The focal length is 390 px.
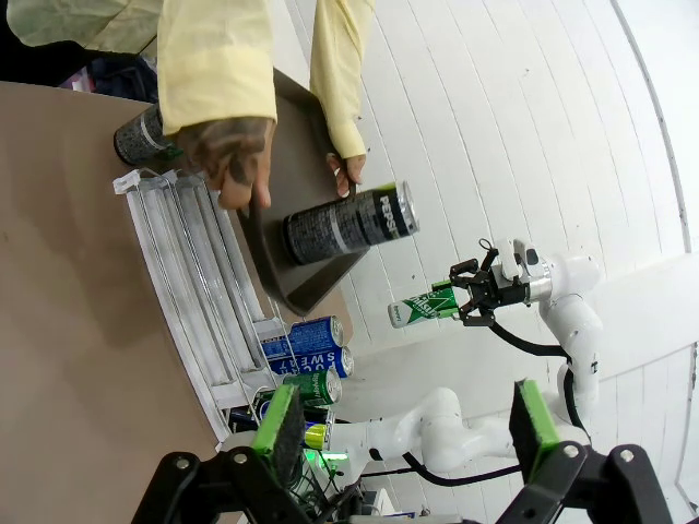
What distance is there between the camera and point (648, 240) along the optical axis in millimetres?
1714

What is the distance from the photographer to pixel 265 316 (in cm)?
69.9

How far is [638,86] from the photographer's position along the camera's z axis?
151.0 cm

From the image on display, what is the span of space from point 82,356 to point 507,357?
194.1 centimetres

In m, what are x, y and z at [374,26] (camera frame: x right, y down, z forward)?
(0.088, -1.300, 1.724)

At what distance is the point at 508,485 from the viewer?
2219 millimetres

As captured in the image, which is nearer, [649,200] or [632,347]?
[649,200]

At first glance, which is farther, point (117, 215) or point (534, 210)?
point (534, 210)

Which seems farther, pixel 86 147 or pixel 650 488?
pixel 86 147

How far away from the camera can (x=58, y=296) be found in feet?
1.024

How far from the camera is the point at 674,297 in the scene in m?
1.706

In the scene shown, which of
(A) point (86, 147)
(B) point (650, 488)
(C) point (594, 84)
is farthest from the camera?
(C) point (594, 84)

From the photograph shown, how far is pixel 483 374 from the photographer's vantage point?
77.28 inches

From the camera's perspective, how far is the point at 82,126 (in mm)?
368

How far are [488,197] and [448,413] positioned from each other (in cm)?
123.6

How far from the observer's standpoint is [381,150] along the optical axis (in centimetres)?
189.9

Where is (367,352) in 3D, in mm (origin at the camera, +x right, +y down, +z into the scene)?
(60, 390, 2160)

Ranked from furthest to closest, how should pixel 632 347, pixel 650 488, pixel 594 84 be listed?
pixel 632 347 > pixel 594 84 > pixel 650 488

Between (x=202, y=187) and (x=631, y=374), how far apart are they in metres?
2.384

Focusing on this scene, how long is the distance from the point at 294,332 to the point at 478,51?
5.743 ft

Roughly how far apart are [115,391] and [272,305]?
383mm

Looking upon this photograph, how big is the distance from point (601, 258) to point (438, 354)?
1.015 metres

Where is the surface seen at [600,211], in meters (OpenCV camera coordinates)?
(1.248, -0.362, 1.739)
